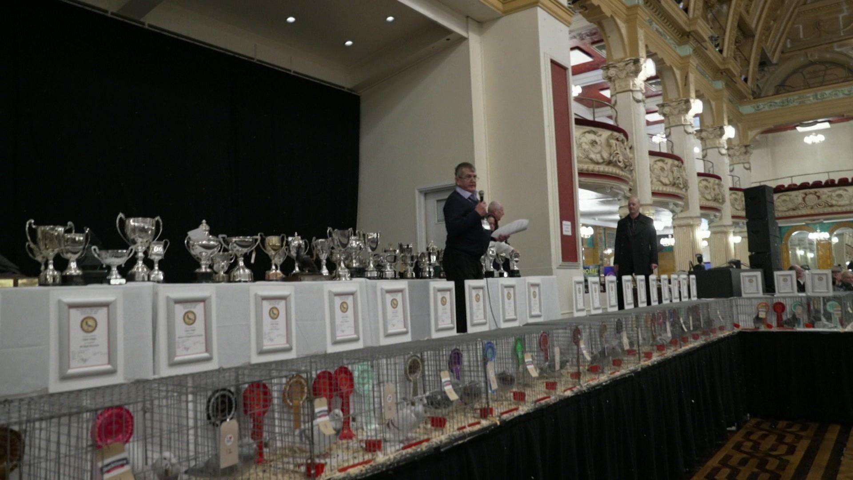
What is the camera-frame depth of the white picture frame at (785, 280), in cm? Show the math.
Edge pixels: (785, 270), (785, 294)
True size across the line of sight ≈ 23.3 cm
Size in pixels = 294 - 270 = 24 px
Focal length ≈ 610 px
Distance = focal length × true size / size in pixels = 610 × 23.3 / 24 = 592.2 cm
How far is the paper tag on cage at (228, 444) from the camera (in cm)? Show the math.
Edge pixels: (228, 420), (228, 467)
True size across the line of sight ≈ 11.2 cm
Size in pixels = 467 - 420 = 47 px
Distance = focal length × true size / size in pixels = 610 × 11.2 / 47 = 145.4 cm
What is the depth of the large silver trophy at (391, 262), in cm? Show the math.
Edge pixels: (390, 248), (390, 279)
True size across the line of sight ≈ 19.1 cm
Size in pixels = 279 - 248 = 31 px
Distance = focal length × true size / size in pixels = 610 × 19.1 / 31 = 375.8 cm
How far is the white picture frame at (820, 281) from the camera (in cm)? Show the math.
Edge pixels: (804, 281), (832, 281)
True size across the line of sight ≈ 24.8 cm
Size in pixels = 832 - 804 = 28 px
Distance = focal length × true size / size in pixels = 610 × 24.8 / 28 = 540.3 cm
